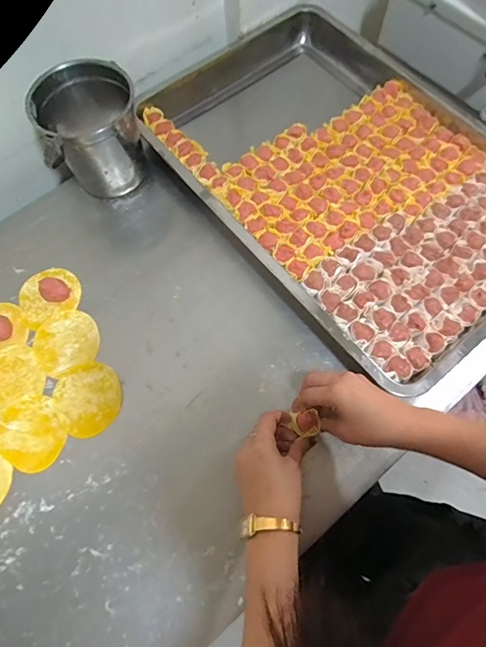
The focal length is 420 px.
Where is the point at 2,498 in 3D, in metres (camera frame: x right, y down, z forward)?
(-0.271, 0.198, 0.472)

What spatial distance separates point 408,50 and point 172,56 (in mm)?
441

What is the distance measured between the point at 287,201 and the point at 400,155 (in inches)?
7.22

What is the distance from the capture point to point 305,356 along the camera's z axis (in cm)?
52.8

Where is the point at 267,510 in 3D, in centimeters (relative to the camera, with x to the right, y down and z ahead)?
(2.2, 17.4, 38.9)

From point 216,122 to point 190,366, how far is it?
0.526 meters

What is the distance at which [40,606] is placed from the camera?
0.436 m

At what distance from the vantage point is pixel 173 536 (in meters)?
0.455

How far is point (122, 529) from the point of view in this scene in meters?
0.461

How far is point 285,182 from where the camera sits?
0.591 metres

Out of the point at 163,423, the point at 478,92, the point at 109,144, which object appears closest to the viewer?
the point at 163,423

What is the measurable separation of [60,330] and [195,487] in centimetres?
26.6

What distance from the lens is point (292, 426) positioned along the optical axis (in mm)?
471

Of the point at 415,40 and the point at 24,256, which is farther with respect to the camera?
the point at 415,40

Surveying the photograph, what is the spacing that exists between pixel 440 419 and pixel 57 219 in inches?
22.19

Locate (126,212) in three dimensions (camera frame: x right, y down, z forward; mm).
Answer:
(-173, -166, 623)

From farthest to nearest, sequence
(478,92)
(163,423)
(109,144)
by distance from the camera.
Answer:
(478,92) → (109,144) → (163,423)

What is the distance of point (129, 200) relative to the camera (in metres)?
0.631

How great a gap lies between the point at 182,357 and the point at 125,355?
0.237 feet

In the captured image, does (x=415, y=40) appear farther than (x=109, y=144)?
Yes

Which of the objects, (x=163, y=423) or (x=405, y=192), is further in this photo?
(x=405, y=192)

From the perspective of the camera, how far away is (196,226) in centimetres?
60.9

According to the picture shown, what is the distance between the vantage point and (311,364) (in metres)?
0.524
